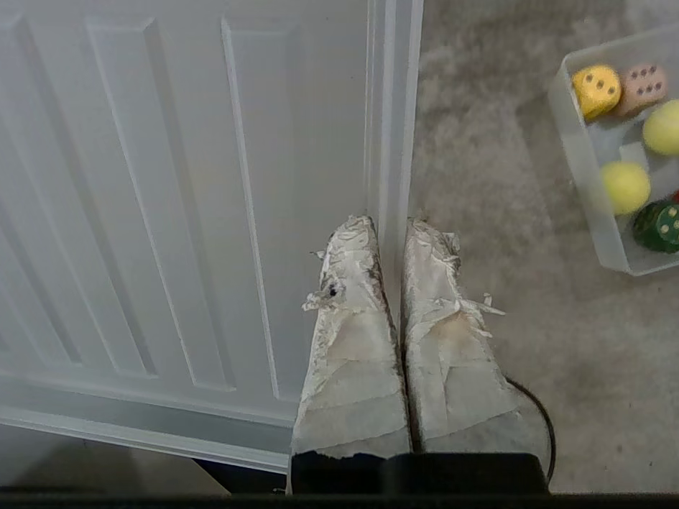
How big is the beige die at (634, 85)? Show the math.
Real size ~ 4.8 cm
Opposite edges: (626, 71), (647, 106)
Size in pixels = sqrt((647 - 626)**2 + (106 - 71)**2) = 41 px
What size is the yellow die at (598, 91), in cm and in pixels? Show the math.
Real size ~ 5.6 cm
Opposite edges: (590, 66), (605, 112)
Size in pixels = sqrt((605 - 590)**2 + (112 - 66)**2) = 48 px
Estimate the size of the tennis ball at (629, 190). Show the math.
Real size ~ 5.9 cm
Opposite edges: (619, 161), (636, 209)
Size in pixels = sqrt((636 - 619)**2 + (209 - 161)**2) = 51 px
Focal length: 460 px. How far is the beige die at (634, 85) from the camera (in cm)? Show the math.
Distance from the camera = focal length * real size / size in pixels = 460 * 4.8 / 41 = 53.9 cm
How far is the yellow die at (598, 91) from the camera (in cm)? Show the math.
Distance from the camera = focal length * real size / size in pixels = 460 * 5.6 / 48 = 53.7 cm
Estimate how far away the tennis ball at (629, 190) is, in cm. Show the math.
Distance from the camera = focal length * real size / size in pixels = 460 * 5.9 / 51 = 53.2 cm
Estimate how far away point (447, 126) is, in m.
0.598
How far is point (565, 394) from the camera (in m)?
0.572
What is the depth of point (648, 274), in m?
0.575
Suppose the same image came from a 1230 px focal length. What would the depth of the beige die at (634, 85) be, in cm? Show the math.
Distance from the camera = focal length * real size / size in pixels = 1230 * 4.8 / 41 = 144.0 cm
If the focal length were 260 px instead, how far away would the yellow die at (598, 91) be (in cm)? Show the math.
Distance from the camera = focal length * real size / size in pixels = 260 * 5.6 / 48 = 30.3 cm
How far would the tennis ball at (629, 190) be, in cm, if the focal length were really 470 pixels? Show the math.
Distance from the camera = focal length * real size / size in pixels = 470 * 5.9 / 51 = 54.4 cm
